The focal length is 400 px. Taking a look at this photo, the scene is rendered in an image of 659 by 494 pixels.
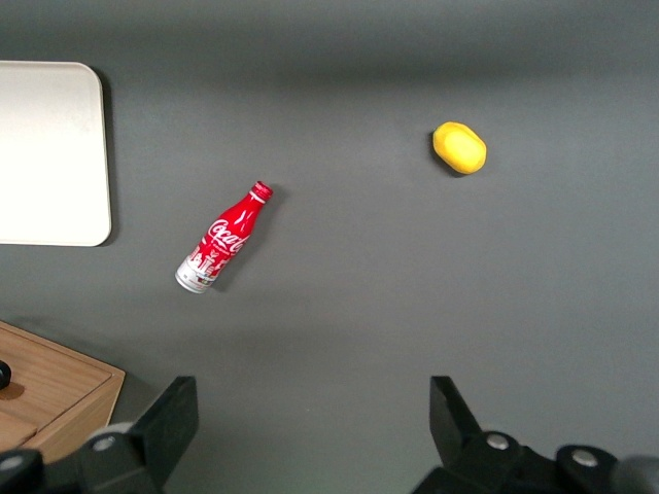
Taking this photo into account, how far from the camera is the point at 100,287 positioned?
629mm

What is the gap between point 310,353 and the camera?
0.638 meters

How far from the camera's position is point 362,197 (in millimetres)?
595

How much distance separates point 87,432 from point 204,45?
0.595m

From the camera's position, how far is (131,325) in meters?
0.638

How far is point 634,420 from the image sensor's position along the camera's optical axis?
64.5 cm

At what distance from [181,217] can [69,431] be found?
0.330m

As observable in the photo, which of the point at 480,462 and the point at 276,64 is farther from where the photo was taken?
the point at 276,64

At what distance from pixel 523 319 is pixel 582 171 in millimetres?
239

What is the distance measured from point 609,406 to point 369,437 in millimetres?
396

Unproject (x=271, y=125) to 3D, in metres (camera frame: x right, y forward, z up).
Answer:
(-0.092, 0.581, 0.180)

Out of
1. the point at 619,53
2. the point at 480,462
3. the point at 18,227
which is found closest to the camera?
the point at 480,462

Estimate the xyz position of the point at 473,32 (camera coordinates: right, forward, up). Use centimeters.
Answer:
(19.5, 55.3, 30.3)

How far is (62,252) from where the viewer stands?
0.621 meters

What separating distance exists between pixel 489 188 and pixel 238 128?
38.2cm

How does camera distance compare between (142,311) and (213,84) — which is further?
(142,311)

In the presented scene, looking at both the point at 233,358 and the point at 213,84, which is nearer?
the point at 213,84

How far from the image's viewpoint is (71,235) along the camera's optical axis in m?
0.615

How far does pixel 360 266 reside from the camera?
24.11 inches

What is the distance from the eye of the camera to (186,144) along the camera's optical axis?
0.588m

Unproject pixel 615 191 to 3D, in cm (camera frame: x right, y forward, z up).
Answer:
(41.8, 58.5, 8.3)

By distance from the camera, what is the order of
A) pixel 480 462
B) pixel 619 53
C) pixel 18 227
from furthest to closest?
pixel 18 227 > pixel 619 53 > pixel 480 462

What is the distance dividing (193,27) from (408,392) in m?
0.644
